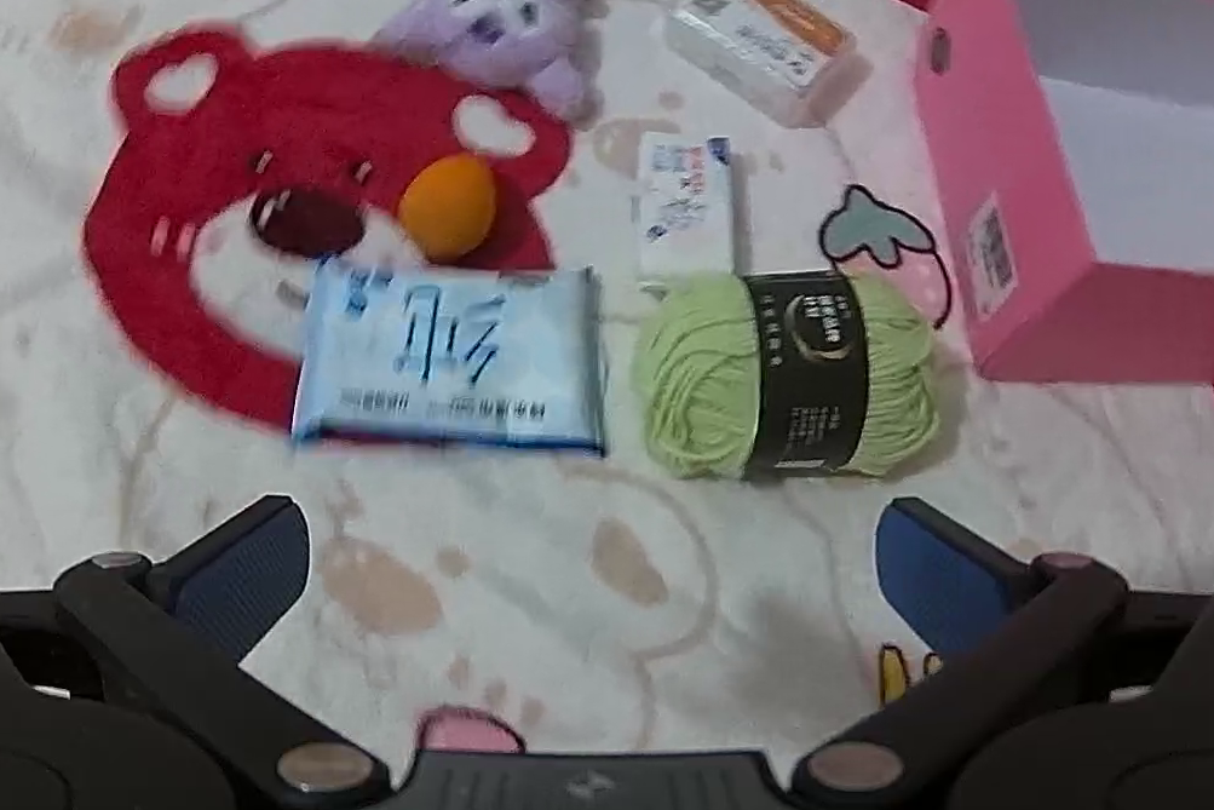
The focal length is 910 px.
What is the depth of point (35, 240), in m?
0.374
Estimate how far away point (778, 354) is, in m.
0.315
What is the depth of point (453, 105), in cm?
43.8
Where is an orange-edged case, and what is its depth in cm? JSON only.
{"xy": [760, 40], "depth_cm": 43.9}
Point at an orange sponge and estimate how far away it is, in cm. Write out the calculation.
Position in the image: (449, 205)
Edges: (405, 233), (495, 183)
Span in pixels = sqrt((495 - 405)^2 + (233 - 183)^2) = 103 px
True span: about 4.5 cm
Distance from the camera = focal length * true span / span in pixels = 910 * 4.5 / 103 = 39.8 cm
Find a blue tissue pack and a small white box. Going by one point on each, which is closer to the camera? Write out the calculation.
Blue tissue pack: at (452, 362), depth: about 35.7 cm
Small white box: at (688, 194), depth: about 40.8 cm
Depths: 35.7 < 40.8
Answer: blue tissue pack
